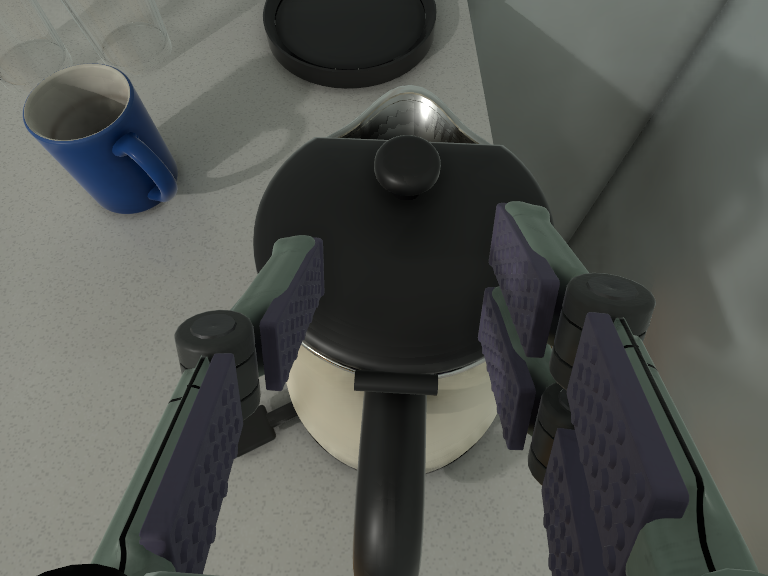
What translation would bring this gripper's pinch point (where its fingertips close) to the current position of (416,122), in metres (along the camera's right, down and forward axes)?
(0.011, -0.083, 0.107)

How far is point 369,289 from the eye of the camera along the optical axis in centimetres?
17.4

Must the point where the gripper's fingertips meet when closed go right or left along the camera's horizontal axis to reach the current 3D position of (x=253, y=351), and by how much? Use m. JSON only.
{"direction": "left", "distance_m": 0.031}

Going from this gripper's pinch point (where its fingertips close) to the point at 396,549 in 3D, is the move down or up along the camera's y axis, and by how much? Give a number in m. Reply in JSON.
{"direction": "down", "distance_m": 0.081}

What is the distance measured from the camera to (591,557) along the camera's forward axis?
7.2cm

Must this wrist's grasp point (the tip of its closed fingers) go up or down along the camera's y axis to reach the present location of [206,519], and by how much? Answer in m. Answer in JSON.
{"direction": "down", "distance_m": 0.031}

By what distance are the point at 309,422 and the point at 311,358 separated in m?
0.121

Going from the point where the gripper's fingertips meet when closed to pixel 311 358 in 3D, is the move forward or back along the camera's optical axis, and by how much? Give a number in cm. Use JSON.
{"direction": "forward", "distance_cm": 5.6}

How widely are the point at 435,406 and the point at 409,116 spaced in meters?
0.136

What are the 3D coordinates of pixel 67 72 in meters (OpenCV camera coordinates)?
(-0.243, -0.165, 0.378)

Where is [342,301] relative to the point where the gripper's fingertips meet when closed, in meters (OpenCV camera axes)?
(-0.020, 0.002, 0.043)

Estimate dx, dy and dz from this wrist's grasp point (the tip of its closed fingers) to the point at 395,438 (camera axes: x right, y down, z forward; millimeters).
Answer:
(-1, 49, 38)

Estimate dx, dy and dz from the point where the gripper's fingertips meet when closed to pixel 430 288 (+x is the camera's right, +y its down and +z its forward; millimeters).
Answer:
(11, -3, 44)

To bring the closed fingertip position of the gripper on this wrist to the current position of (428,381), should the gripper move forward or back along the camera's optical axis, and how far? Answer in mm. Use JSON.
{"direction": "forward", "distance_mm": 34}

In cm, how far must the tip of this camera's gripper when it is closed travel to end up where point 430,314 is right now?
4.3

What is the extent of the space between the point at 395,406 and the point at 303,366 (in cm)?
4.7

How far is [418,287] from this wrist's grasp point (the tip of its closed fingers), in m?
0.044

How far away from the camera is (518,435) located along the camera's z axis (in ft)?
0.363

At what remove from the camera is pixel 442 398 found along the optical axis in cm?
19.4

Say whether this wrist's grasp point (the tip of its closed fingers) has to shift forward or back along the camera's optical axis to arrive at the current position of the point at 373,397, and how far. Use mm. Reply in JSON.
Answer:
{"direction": "forward", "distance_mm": 48}
